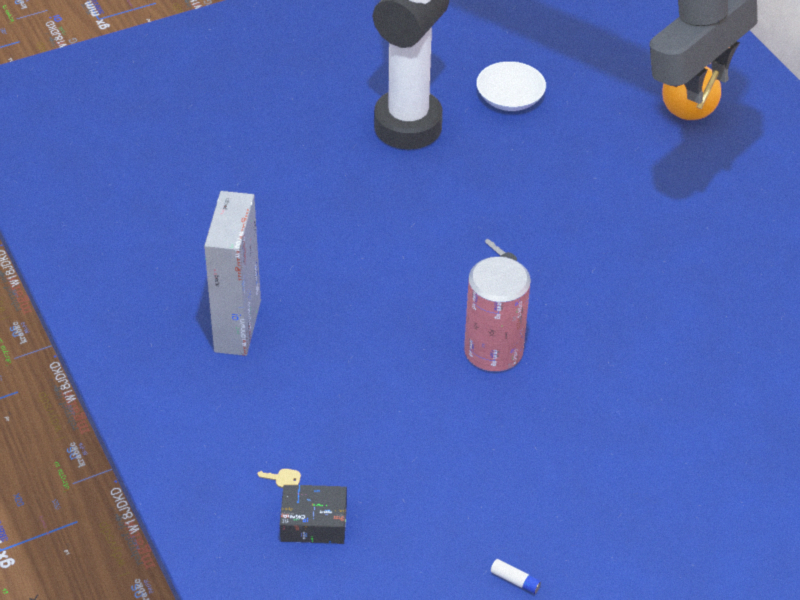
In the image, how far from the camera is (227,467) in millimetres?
1854

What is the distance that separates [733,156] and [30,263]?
871 millimetres

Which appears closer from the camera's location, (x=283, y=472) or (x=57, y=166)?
(x=283, y=472)

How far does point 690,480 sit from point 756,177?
48.6 cm

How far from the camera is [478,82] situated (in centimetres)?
224.7

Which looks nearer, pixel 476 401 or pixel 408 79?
pixel 476 401

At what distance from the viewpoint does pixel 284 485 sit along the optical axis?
5.909 feet

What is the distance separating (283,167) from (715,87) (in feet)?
1.80

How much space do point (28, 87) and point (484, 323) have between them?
0.74m

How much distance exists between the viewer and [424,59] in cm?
211.8

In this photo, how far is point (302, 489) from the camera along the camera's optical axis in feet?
5.90

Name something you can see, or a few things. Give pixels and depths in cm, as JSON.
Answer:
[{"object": "bowl", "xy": [511, 85], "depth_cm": 227.7}, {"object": "battery", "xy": [516, 576], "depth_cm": 175.1}]

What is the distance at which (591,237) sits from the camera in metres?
2.10

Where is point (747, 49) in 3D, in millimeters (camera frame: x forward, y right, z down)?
(2341, 462, -333)

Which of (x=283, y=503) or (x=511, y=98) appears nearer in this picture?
(x=283, y=503)

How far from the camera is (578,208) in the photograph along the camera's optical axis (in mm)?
2129

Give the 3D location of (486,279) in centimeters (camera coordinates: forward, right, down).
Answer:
(187.7, 9.2, -2.2)

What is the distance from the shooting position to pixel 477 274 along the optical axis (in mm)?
1882
